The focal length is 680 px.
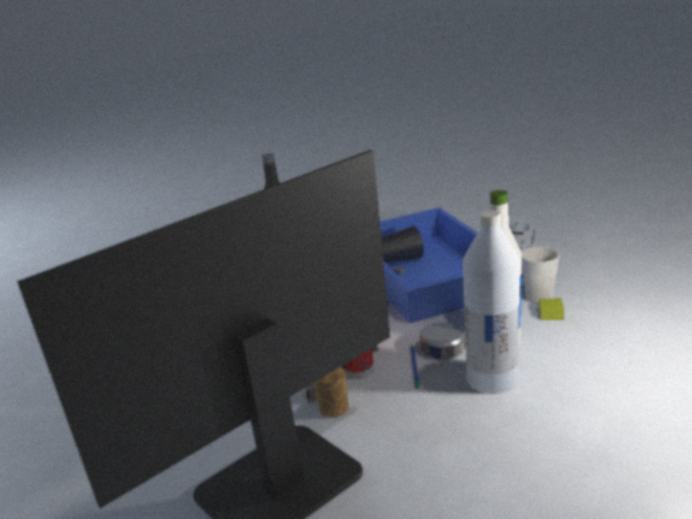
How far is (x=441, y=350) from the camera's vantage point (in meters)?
1.25

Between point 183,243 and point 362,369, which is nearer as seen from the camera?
point 183,243

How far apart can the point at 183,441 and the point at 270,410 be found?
0.402ft

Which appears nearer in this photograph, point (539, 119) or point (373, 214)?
point (373, 214)

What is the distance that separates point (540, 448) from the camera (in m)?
1.02

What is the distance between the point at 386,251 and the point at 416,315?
0.828 feet

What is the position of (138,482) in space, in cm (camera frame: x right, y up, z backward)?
(-26.0, -28.0, -83.0)

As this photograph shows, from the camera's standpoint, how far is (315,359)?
98.7 cm

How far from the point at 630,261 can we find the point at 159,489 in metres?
1.11

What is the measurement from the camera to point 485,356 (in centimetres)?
112.7

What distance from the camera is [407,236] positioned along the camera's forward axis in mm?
1613

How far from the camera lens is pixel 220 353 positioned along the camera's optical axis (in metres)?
0.87

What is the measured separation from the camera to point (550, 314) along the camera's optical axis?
1344mm

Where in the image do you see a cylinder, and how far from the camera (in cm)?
(332, 394), 111.8 cm

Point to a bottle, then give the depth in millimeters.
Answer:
(491, 309), 1086 millimeters

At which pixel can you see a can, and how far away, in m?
[443, 341], 1.257 m

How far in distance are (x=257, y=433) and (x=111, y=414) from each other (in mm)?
219

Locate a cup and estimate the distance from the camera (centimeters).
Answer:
[403,246], 160.6 centimeters

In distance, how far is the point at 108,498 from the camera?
0.81 metres

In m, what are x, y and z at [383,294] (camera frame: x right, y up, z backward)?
(0.058, -0.054, -1.052)

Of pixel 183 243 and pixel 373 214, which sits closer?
pixel 183 243
